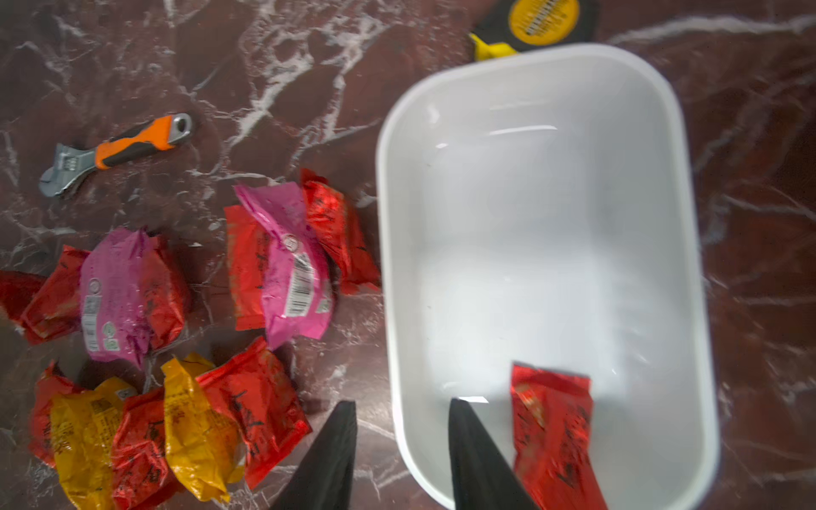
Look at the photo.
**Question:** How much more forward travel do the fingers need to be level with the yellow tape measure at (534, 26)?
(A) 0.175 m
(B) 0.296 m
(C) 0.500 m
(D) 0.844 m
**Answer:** (A) 0.175 m

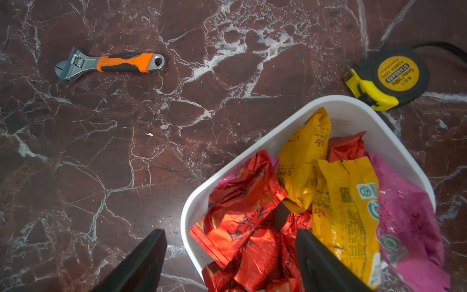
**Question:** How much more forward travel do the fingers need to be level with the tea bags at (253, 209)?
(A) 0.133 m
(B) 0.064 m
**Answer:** (B) 0.064 m

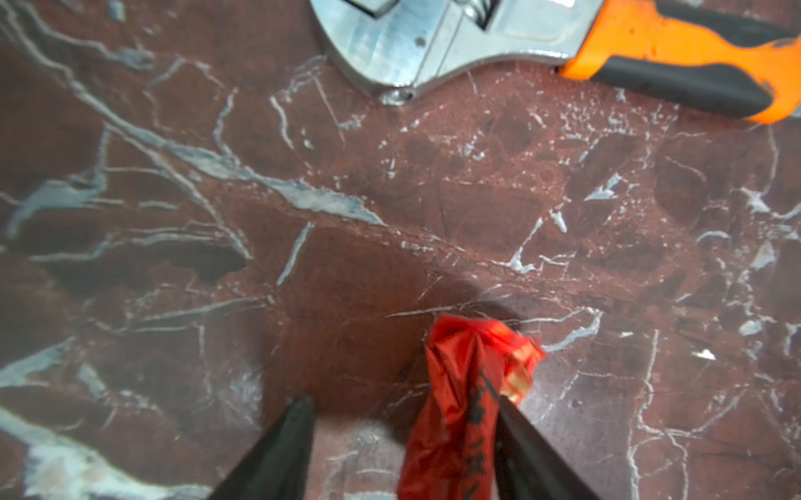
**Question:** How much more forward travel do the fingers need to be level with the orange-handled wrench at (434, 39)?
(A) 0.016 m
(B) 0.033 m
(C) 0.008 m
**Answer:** (B) 0.033 m

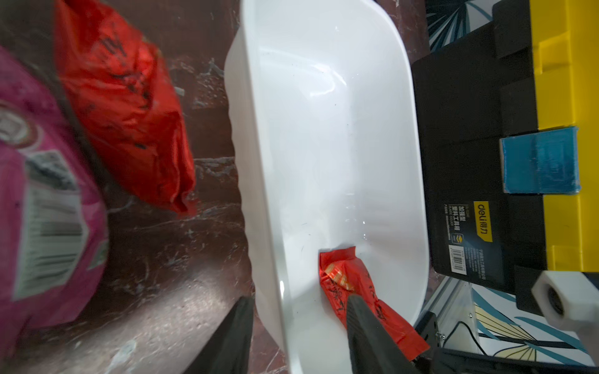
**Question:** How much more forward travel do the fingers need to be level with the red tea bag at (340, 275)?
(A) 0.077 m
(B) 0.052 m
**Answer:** (A) 0.077 m

